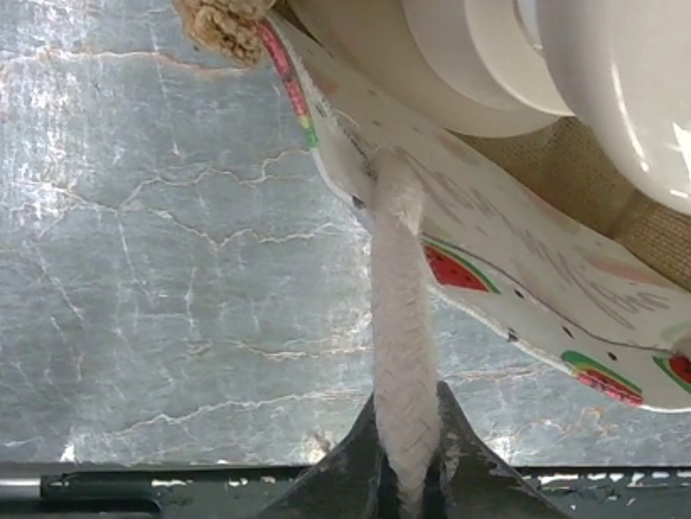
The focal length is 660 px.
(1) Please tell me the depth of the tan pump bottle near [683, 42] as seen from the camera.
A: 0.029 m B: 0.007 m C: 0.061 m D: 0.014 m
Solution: C
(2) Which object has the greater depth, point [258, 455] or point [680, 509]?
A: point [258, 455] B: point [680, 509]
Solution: B
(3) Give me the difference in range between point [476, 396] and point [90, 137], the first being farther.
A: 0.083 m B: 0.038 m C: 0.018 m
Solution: A
